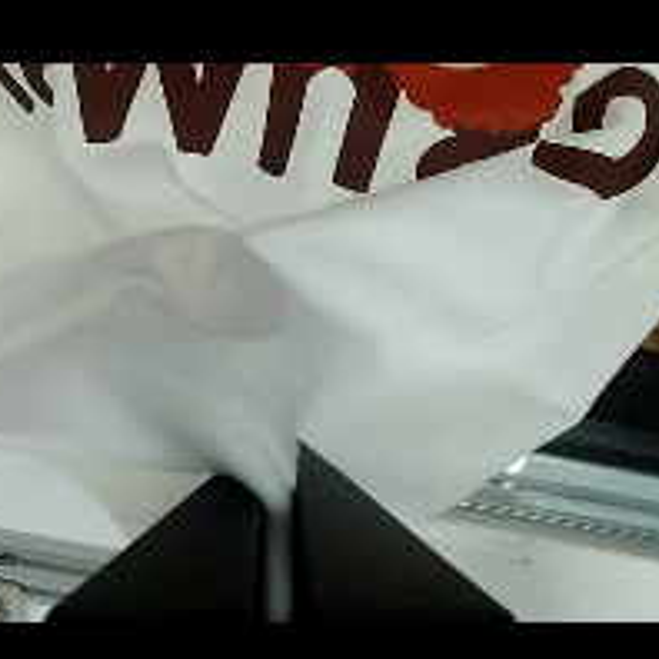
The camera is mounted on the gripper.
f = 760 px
Camera-to-surface at (44, 570) range? No need to be exact. Answer: Depth: 423 mm.
I'd like to know the distance between the surface at (44, 570) and the surface at (44, 547). No need to be exact. Answer: About 17 mm.
If you stretched a string from the surface at (544, 487) straight to the surface at (567, 534), how long would it be? No need to be exact. Answer: I'd say 32 mm.
Estimate the camera's range to the surface at (567, 534). No need to be exact. Answer: Around 415 mm.
